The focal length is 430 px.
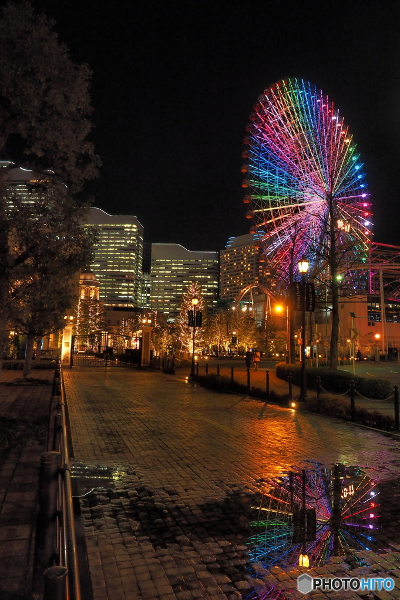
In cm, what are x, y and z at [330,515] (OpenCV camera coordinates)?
(160, 264, 522)

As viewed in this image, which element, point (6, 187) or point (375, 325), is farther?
point (375, 325)

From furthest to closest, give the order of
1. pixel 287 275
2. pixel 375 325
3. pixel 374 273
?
pixel 375 325
pixel 374 273
pixel 287 275

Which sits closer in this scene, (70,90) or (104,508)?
(104,508)

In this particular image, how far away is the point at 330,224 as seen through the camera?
21497 millimetres

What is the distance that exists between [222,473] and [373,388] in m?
11.1

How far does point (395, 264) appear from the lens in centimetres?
5250

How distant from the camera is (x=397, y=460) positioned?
7.76m

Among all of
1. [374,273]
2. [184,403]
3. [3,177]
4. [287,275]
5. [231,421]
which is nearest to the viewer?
[3,177]

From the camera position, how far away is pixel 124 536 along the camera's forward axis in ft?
15.0

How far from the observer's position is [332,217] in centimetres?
2128

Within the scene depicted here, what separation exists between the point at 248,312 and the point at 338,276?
133 ft

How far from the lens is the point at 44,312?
16.1 m

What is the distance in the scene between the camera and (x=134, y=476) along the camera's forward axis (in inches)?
260

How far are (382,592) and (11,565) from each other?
10.6 ft

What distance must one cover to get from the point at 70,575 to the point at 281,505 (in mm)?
3009

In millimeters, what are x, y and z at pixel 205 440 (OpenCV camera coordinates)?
(125, 2980, 9041)

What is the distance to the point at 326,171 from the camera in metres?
26.7

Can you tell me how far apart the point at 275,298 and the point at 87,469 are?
118 ft

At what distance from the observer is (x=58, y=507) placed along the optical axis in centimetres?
377

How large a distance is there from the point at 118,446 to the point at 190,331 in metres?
47.8

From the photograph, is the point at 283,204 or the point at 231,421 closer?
the point at 231,421

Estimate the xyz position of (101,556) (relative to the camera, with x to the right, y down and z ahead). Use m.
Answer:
(-0.95, 2.49, 4.14)
